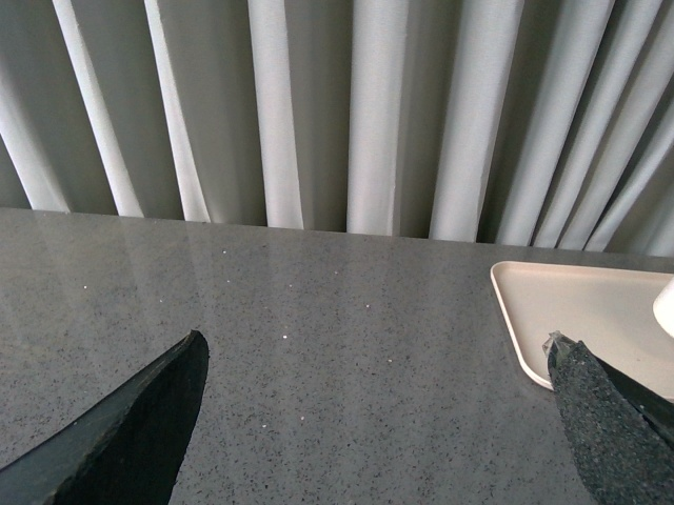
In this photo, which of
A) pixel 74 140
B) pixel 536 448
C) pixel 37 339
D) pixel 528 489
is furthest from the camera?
pixel 74 140

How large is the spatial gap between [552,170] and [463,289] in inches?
8.11

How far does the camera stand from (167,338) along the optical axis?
0.45 m

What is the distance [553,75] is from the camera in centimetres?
50.6

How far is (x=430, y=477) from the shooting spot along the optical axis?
1.069ft

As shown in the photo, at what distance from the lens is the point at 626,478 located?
7.5 cm

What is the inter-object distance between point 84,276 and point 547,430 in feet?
1.86

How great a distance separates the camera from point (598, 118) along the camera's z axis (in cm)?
51.2

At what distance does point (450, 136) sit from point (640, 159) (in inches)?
9.89

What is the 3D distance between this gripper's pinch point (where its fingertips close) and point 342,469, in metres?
0.27

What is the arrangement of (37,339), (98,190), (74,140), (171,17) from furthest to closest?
(98,190) → (74,140) → (171,17) → (37,339)

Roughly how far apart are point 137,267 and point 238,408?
0.974 ft

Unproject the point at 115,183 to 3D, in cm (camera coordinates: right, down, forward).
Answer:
(-35.2, -12.0, 66.6)

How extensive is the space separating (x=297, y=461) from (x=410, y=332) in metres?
0.19

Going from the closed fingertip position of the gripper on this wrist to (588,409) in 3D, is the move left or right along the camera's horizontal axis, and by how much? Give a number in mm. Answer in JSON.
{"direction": "right", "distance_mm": 41}

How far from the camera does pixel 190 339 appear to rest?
0.09 metres

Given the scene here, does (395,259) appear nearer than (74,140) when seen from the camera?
Yes

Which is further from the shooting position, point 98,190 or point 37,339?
point 98,190

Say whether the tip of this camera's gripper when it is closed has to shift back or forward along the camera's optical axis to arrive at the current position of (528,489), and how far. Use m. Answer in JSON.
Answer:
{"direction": "forward", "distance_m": 0.218}

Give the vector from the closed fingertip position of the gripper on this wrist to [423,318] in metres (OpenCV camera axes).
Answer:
(0.094, 0.048, 0.390)

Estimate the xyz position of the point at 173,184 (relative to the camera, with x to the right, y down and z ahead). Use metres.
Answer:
(-0.271, -0.124, 0.698)

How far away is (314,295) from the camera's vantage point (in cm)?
52.5

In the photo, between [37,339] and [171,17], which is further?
[171,17]

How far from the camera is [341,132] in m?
0.61

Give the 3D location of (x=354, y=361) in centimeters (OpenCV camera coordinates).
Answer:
(1.9, 10.4, 42.8)

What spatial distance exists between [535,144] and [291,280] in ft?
1.21

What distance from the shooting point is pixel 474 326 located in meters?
0.48
